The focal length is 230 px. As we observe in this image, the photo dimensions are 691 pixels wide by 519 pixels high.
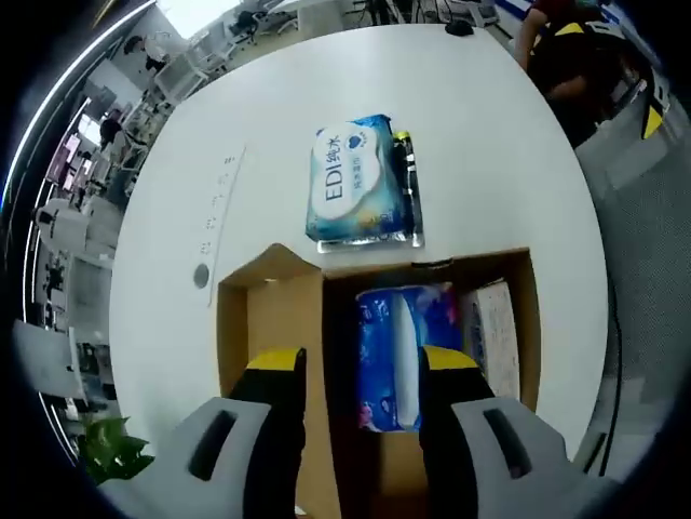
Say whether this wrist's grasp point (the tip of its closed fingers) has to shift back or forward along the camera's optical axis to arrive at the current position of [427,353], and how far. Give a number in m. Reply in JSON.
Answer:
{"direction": "back", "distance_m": 0.033}

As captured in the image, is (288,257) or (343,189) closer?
(288,257)

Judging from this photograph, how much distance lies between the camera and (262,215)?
29.6 cm

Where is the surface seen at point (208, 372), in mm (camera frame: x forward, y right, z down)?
(256, -221, 182)

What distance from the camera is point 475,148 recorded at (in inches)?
9.89

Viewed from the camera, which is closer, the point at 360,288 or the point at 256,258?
the point at 256,258

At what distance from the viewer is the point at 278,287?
0.200 meters

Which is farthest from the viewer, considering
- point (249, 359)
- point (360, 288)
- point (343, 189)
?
point (249, 359)

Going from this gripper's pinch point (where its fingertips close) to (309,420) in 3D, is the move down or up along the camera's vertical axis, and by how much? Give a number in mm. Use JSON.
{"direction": "down", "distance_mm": 81}

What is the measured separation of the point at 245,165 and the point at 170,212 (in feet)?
0.747

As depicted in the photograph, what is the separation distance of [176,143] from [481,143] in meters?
0.749

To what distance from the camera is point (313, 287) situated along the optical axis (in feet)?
0.533

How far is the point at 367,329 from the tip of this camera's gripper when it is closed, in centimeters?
5.0

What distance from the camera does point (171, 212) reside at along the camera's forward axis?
367 millimetres

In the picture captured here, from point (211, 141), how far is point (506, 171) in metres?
0.562

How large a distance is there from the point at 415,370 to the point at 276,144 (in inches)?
14.25

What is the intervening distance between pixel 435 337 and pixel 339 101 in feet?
1.218

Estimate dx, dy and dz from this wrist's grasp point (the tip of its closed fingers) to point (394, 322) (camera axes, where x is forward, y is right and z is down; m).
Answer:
(0.041, 0.032, 0.003)

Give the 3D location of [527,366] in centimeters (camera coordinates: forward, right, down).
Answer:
(12.0, 12.9, 8.6)

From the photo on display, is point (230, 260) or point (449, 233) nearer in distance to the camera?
point (449, 233)

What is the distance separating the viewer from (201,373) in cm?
25.8

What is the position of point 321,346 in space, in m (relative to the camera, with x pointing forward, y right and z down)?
(0.146, -0.024, 0.065)

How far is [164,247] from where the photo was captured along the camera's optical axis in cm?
34.6

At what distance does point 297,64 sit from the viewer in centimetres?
40.7

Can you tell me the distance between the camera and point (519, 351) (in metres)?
0.134

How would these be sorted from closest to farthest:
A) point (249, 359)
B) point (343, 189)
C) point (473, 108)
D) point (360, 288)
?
point (360, 288) → point (343, 189) → point (249, 359) → point (473, 108)

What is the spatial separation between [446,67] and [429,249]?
36.5 centimetres
